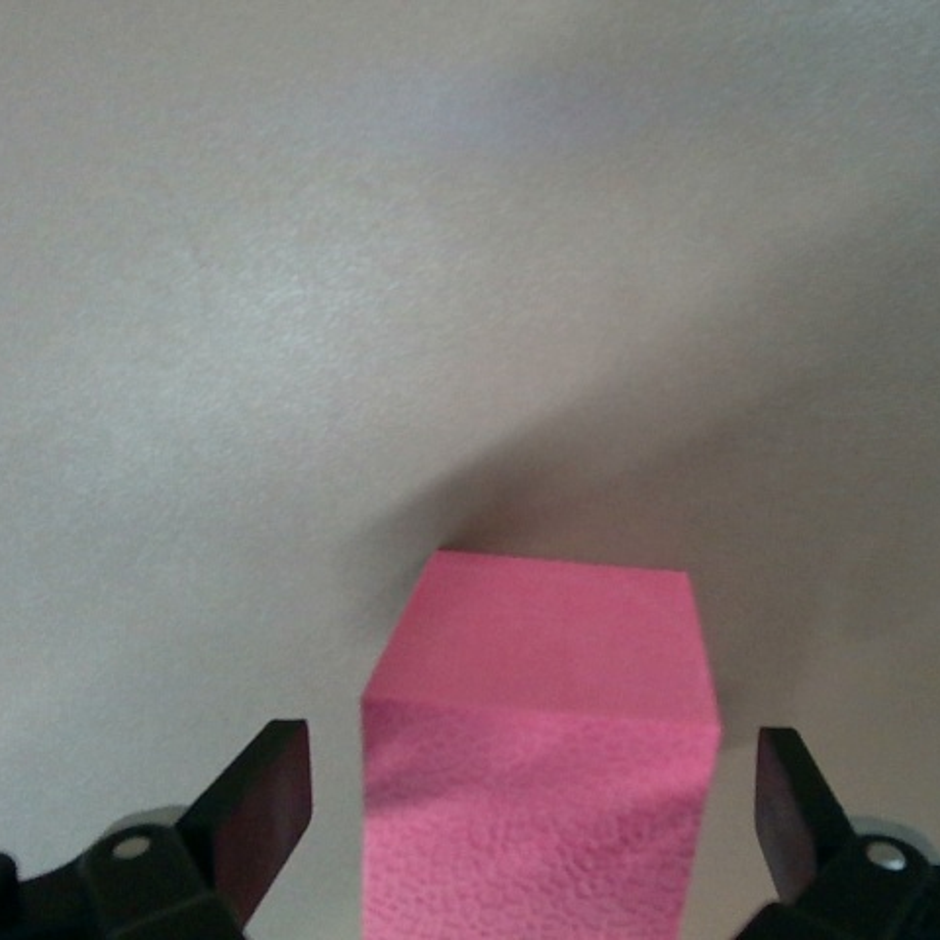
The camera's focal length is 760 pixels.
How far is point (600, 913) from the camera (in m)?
0.141
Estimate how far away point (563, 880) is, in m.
0.138
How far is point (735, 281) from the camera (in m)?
0.159
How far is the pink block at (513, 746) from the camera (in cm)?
12.9
